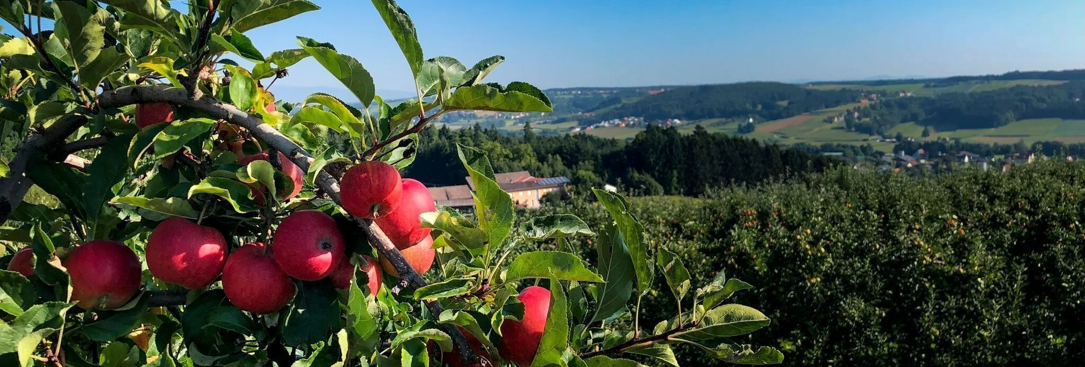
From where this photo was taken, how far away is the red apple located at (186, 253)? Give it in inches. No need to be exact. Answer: 27 inches
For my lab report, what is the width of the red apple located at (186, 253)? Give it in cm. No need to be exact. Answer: 7 centimeters
